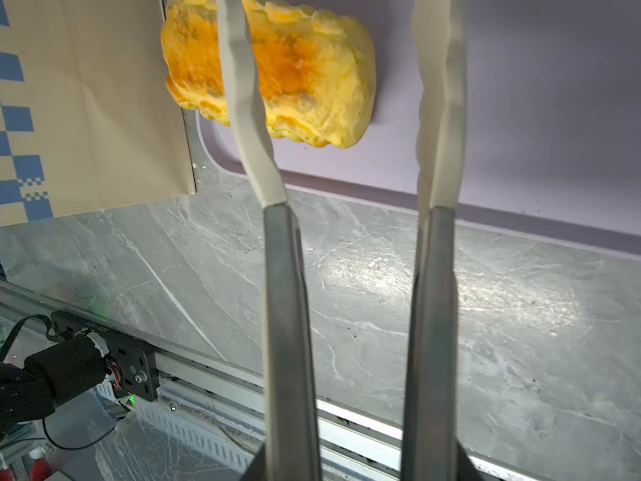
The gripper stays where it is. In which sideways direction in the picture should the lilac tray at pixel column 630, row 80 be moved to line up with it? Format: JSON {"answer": "left"}
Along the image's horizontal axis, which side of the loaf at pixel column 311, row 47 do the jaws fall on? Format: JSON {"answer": "right"}
